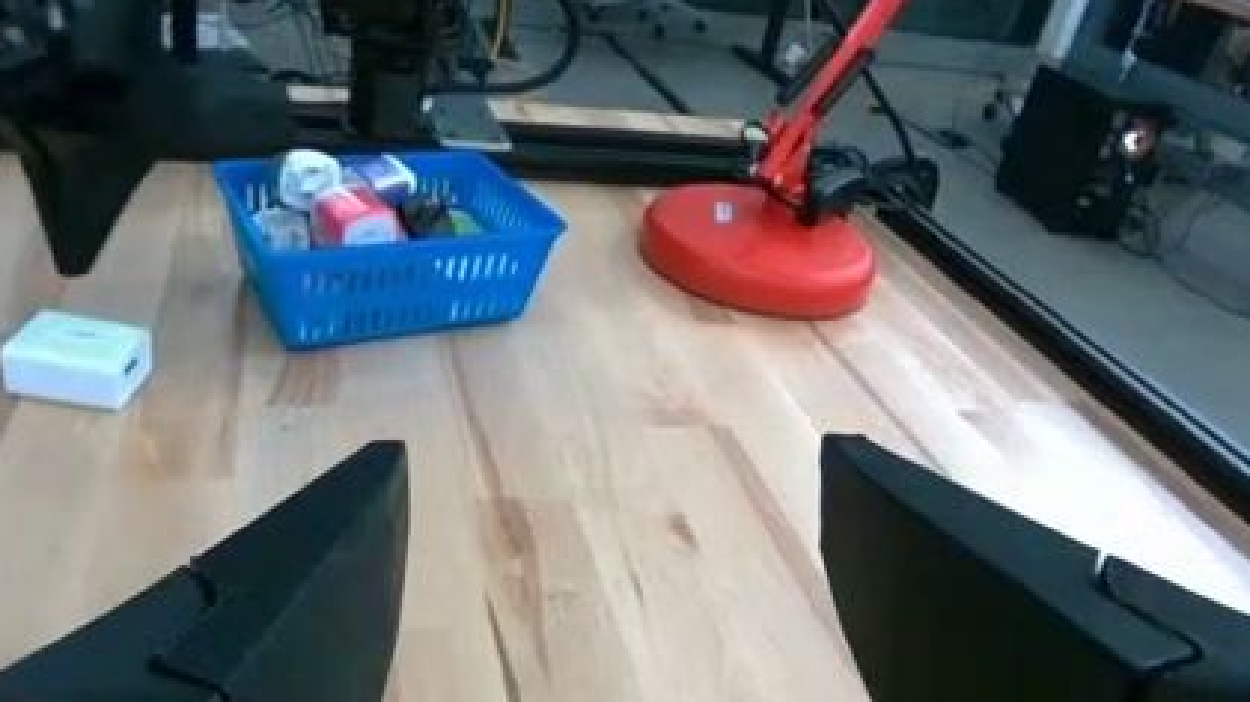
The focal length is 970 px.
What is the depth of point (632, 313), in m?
0.539
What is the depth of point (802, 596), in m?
0.360
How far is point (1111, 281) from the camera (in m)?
2.917
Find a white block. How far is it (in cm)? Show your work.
Pixel: (75, 361)
Opposite edges: (68, 404), (82, 318)
Size in the image = sqrt((82 - 68)**2 + (404 - 318)**2) = 87 px
True size ~ 3.7 cm
Distance from the camera = focal length * true size / size in the image = 970 * 3.7 / 87 = 41.3 cm
